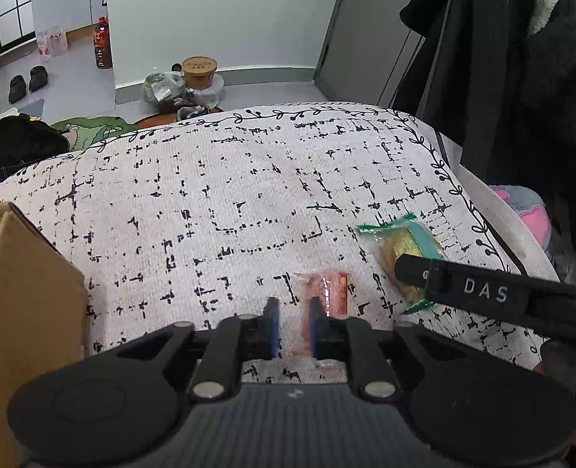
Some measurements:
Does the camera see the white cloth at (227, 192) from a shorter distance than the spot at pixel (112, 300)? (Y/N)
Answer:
N
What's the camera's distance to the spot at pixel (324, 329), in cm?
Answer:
Around 10.1 cm.
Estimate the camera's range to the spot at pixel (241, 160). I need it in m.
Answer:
Roughly 0.237 m.
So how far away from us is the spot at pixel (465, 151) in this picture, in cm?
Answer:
Looks like 26.3 cm.
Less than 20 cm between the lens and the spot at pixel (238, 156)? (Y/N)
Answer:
N
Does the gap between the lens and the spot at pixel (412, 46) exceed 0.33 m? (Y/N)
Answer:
Y
